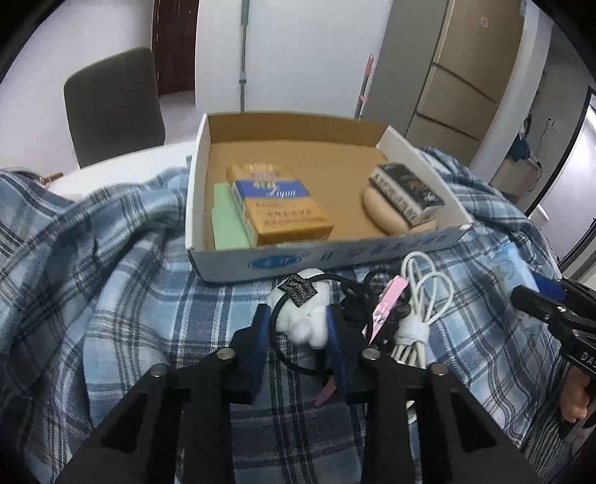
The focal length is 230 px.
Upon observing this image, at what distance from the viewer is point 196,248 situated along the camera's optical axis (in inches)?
4.56

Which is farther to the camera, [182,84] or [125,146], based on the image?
[182,84]

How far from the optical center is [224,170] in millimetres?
206

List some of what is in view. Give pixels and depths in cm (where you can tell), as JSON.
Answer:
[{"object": "pink hair clip", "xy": [385, 306], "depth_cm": 12.0}, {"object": "cardboard box", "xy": [316, 257], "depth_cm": 13.9}, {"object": "yellow-and-blue pack", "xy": [276, 200], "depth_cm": 15.2}, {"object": "beige puff", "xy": [384, 216], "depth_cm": 18.7}, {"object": "black tissue pack", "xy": [406, 191], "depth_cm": 17.2}, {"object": "coiled white cable", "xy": [421, 298]}]

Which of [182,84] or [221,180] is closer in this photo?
[221,180]

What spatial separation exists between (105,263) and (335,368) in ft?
0.469

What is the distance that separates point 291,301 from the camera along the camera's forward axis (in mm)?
123

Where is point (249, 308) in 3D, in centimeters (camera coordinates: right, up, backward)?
(-3.0, -3.6, -13.8)

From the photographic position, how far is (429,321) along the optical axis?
12.8 centimetres

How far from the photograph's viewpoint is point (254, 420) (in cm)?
9.6

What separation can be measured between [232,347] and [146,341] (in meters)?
0.054

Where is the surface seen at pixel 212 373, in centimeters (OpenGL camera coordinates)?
(-2.9, -4.2, -6.7)

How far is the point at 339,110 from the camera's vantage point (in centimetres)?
113.4

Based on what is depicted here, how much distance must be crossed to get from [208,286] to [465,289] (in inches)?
8.65

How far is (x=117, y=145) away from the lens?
0.596 meters

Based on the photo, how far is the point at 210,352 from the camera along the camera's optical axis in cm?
11.7

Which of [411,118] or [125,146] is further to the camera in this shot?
[411,118]

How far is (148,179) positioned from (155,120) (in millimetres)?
777
